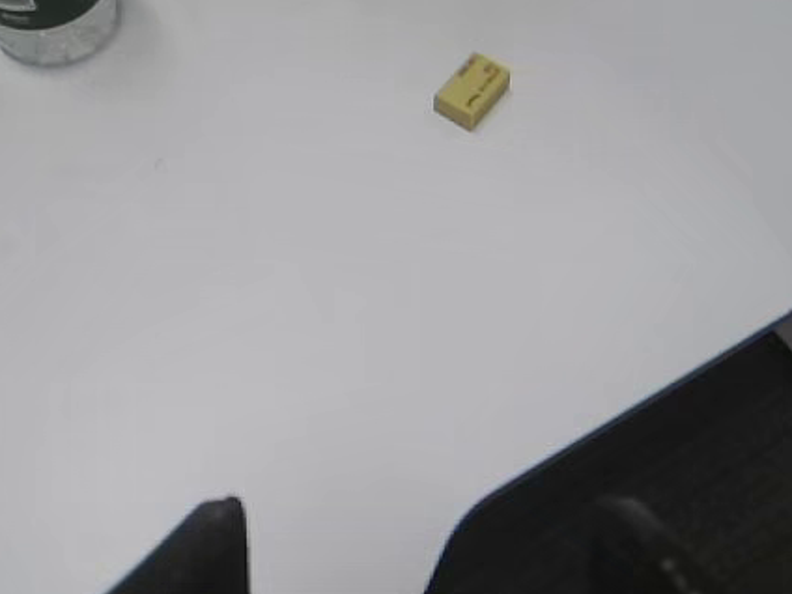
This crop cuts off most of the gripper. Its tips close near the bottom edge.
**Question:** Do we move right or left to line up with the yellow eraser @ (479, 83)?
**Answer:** Hmm, right.

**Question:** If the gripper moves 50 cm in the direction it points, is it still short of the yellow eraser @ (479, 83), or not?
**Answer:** nope

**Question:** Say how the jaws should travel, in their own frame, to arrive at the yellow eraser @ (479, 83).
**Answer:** Move the gripper 3.3 cm to the right, 2.8 cm up and 31.4 cm forward.

